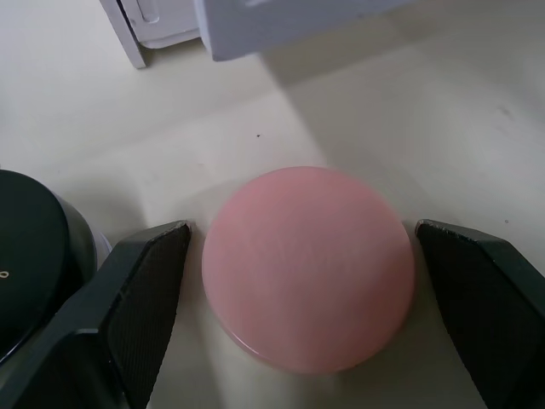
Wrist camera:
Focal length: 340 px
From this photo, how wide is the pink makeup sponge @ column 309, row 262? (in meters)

Approximately 0.051 m.

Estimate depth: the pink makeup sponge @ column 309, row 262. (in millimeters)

Approximately 82 mm.

